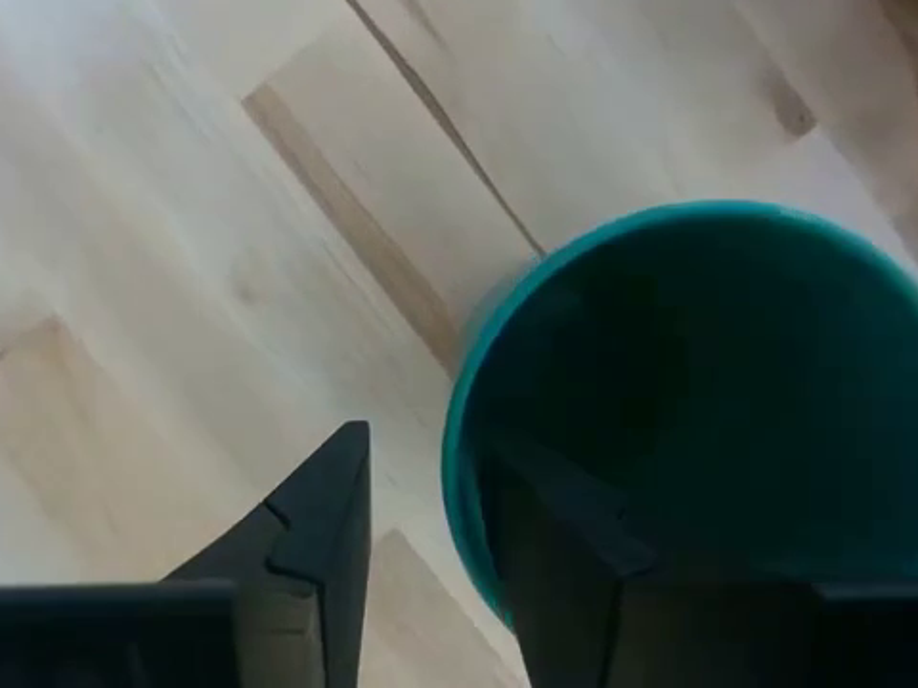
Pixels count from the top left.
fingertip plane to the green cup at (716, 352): 0.048 m.
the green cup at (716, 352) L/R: Right.
